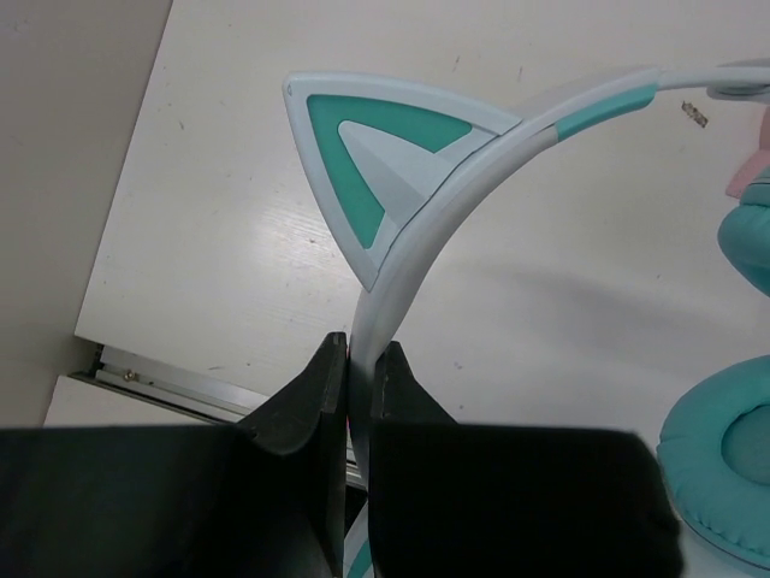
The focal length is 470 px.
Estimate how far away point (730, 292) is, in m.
0.450
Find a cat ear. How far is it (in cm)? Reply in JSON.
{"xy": [380, 141], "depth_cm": 10.6}
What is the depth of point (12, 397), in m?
0.429
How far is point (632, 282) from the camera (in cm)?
45.6
